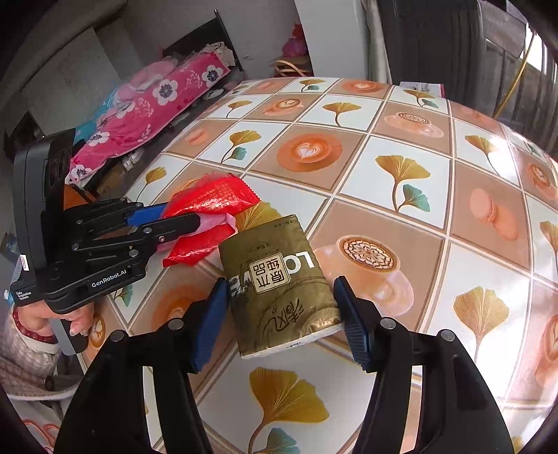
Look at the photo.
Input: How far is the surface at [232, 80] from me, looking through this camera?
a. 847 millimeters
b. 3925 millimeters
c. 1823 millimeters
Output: c
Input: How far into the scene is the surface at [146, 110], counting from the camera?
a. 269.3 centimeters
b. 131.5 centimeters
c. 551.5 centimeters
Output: b
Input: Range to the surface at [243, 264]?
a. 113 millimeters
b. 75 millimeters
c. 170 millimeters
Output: a
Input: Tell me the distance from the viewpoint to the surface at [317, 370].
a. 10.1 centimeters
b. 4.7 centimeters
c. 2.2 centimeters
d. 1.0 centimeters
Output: a
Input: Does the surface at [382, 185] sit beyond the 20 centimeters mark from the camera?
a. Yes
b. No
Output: b
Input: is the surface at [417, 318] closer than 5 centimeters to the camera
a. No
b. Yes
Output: a
